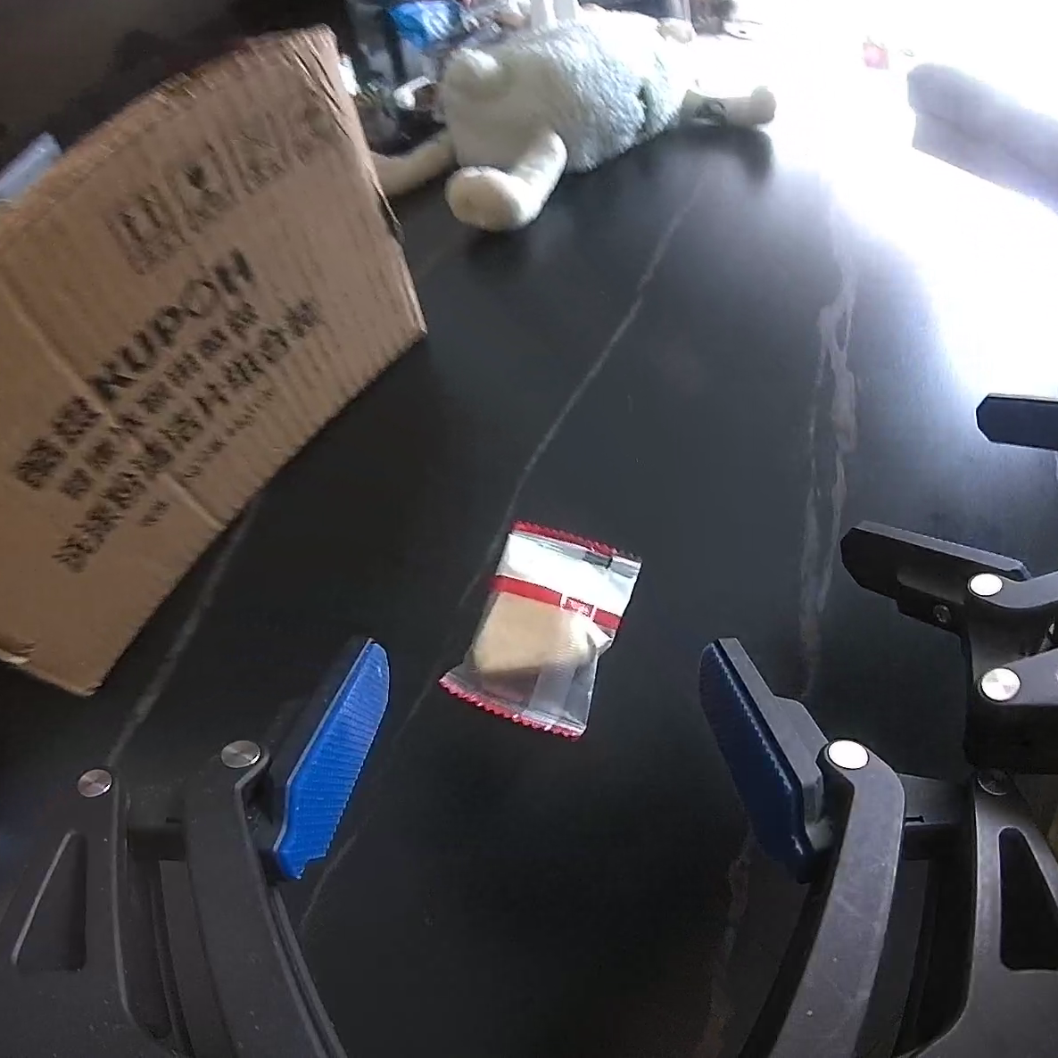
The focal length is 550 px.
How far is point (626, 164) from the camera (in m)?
0.328
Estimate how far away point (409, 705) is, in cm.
15.9
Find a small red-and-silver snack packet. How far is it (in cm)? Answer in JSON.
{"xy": [560, 592], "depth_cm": 16.5}
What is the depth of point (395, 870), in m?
0.131
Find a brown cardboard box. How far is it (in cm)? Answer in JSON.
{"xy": [129, 347], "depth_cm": 12.9}
